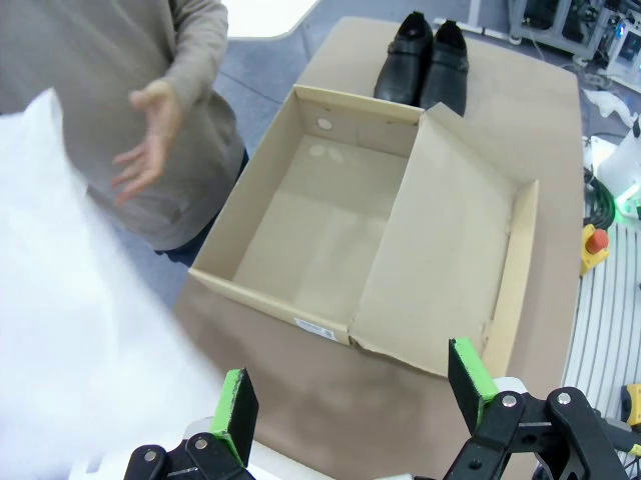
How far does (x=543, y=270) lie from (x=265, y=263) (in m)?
0.435

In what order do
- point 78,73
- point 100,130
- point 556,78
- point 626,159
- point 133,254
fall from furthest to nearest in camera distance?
point 133,254, point 556,78, point 626,159, point 100,130, point 78,73

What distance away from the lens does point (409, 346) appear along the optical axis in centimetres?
39.5

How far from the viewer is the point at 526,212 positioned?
1.642ft

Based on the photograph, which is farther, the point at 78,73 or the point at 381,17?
the point at 381,17

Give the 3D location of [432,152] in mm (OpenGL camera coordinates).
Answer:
(149, 125, -461)

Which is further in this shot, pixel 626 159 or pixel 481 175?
pixel 626 159

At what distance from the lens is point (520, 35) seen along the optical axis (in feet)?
5.896

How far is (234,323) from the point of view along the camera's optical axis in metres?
0.524

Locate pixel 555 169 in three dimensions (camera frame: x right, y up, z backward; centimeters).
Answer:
(42.7, 13.9, -55.6)

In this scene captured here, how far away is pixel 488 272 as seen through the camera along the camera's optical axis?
483 millimetres

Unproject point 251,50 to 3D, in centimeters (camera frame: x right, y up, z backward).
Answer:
(-45.1, 127.9, -211.5)

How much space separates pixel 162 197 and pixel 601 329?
0.882 metres

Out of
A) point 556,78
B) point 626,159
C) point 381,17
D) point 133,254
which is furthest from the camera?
point 381,17

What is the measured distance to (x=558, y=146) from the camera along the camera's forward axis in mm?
573

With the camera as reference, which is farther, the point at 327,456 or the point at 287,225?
the point at 287,225

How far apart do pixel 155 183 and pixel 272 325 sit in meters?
0.312

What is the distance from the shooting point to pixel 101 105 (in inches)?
15.93

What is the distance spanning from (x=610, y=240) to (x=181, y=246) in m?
0.953

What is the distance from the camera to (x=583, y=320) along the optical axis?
22.56 inches

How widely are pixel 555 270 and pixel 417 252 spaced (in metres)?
0.261

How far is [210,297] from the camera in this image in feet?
1.786

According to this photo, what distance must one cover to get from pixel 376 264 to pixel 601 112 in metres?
2.133
